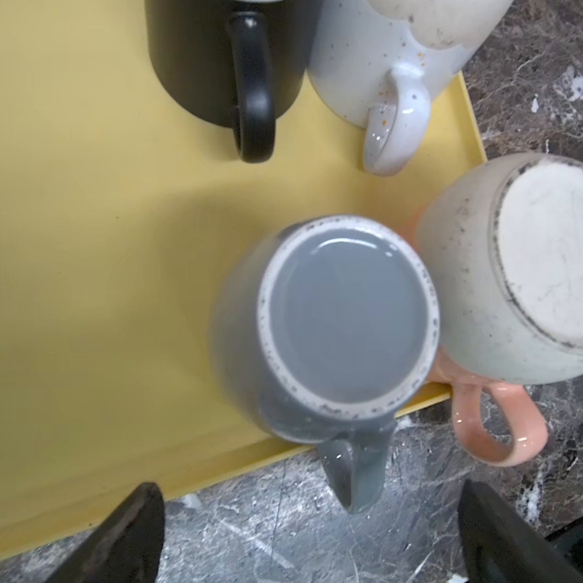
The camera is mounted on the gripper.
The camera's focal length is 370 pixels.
Were the photo printed and hung upside down on a wall, which of the black mug at (230, 19) or the cream mug at (527, 239) would be seen nearer the floor?
the black mug

To widen the gap between the cream mug at (527, 239) and the black mug at (230, 19) by moving only the cream mug at (527, 239), should it be shoved right or left in the image?
right

If this photo were rotated a quarter turn counterclockwise, would the black mug at (230, 19) end up above or below the cream mug at (527, 239)?
below

With y growing downward, would a filter keeping objects whose y is smaller than the y of the cream mug at (527, 239) keep the black mug at (230, 19)?
yes

Would the centre of the photo get closer to the yellow tray at (24, 219) if the yellow tray at (24, 219) were nudged slightly leftward?
no

To drop the yellow tray at (24, 219) out of the shot soonest, which way should the camera pan, right or left?
right

